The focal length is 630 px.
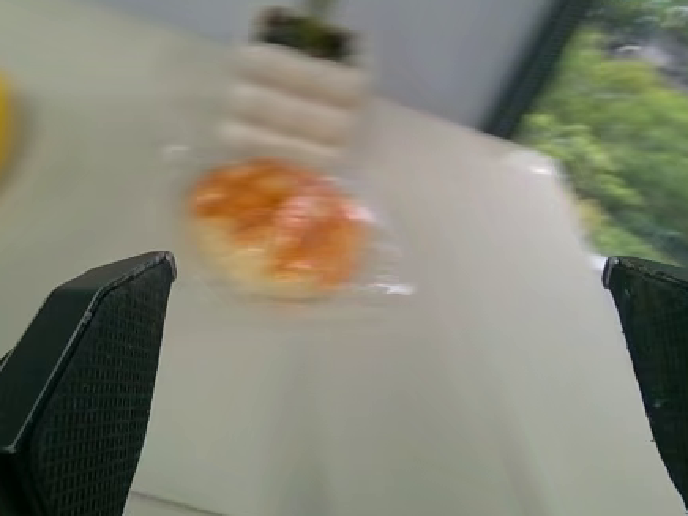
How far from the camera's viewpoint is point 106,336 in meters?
0.073

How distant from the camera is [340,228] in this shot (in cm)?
36.5

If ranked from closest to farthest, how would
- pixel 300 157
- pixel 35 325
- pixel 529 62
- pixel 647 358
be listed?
pixel 35 325, pixel 647 358, pixel 300 157, pixel 529 62

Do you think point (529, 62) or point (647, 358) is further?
point (529, 62)

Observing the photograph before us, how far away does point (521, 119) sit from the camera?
77.7 cm

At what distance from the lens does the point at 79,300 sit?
0.072 meters

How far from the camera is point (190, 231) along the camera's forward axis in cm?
32.8

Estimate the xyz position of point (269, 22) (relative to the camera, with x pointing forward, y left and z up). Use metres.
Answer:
(0.419, 0.051, 0.162)

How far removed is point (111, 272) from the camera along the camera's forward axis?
0.083 metres

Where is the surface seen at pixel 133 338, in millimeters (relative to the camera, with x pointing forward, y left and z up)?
(82, 28, -11)

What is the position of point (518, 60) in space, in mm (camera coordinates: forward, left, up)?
(770, -212, 241)

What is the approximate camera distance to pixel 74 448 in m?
0.065

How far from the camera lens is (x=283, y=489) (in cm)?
24.1

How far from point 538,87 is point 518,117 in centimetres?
4.2

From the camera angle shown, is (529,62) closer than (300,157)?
No

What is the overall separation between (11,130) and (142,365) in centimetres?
31.5

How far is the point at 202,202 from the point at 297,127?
0.098m

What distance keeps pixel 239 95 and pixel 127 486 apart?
1.101 ft

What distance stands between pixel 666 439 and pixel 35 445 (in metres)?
0.079

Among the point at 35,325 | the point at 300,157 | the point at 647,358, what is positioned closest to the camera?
the point at 35,325

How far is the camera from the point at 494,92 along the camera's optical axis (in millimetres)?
791
